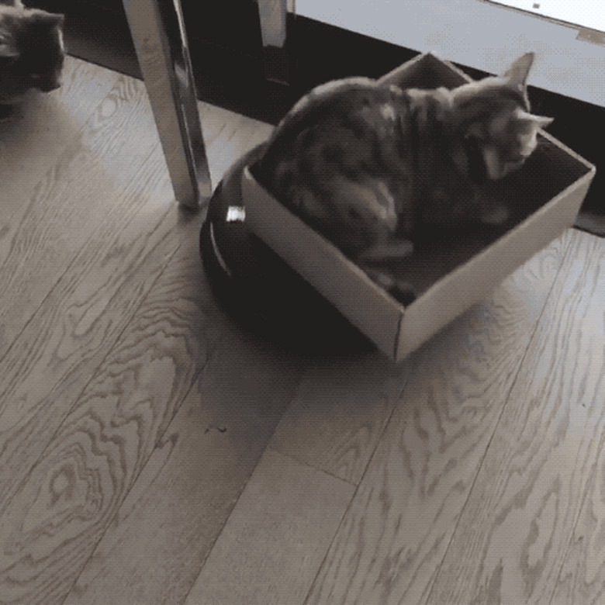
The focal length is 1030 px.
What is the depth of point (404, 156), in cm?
106.3
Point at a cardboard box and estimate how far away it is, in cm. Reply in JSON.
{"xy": [440, 259], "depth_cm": 111.3}
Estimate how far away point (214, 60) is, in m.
1.54
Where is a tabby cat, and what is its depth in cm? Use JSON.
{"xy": [399, 157], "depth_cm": 106.0}
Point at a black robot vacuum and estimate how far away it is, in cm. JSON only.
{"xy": [265, 279], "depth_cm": 119.8}
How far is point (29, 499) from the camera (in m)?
1.18
